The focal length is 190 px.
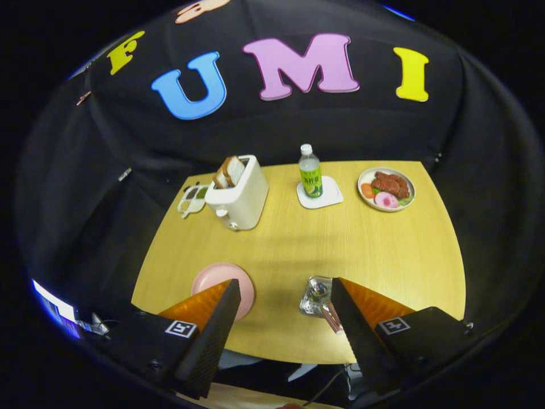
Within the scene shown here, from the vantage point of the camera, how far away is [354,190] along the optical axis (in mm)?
603

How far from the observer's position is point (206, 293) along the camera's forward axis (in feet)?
0.368

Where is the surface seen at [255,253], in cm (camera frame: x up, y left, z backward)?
(-16.7, 5.2, -54.2)

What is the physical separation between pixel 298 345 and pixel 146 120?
119.5 cm

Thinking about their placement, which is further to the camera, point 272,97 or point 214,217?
point 214,217

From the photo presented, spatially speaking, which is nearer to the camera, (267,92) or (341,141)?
(267,92)

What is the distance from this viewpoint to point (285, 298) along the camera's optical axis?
417 mm

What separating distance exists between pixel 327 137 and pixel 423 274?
0.649 metres

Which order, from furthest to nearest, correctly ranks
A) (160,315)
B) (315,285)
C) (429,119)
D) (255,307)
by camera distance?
(429,119), (255,307), (315,285), (160,315)

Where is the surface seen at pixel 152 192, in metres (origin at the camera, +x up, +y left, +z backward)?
(0.095, 0.781, -1.034)

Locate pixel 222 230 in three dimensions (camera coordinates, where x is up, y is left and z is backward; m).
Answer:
(-0.104, 0.178, -0.642)

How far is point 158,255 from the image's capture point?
2.105 feet

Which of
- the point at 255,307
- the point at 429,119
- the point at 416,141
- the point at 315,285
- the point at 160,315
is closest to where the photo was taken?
the point at 160,315

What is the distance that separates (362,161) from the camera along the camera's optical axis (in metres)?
0.705

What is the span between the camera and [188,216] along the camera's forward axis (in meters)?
0.756

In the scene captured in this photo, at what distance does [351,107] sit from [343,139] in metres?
0.164

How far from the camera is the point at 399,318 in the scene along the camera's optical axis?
0.059 meters

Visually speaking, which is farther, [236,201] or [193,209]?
[193,209]

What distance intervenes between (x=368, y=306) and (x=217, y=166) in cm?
95.9

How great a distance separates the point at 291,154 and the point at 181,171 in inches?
25.71

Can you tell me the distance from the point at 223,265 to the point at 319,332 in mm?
344

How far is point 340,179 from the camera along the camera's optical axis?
66.0 centimetres

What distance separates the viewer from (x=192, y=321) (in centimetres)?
7.6
